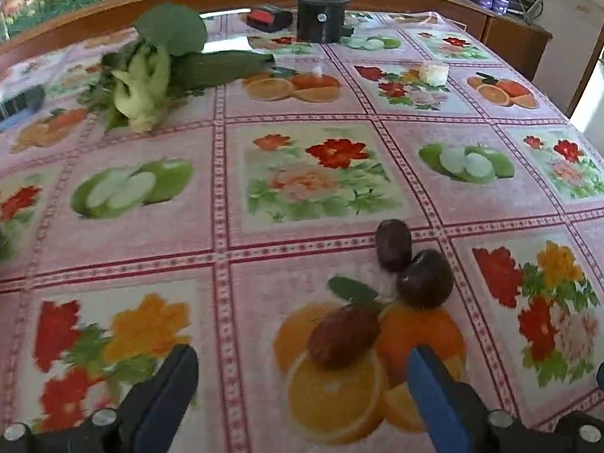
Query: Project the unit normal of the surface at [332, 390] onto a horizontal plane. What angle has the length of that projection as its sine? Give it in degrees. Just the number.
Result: 0
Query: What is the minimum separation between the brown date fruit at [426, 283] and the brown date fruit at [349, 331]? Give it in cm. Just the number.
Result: 1.8
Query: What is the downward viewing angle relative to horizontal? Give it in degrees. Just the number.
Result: 50
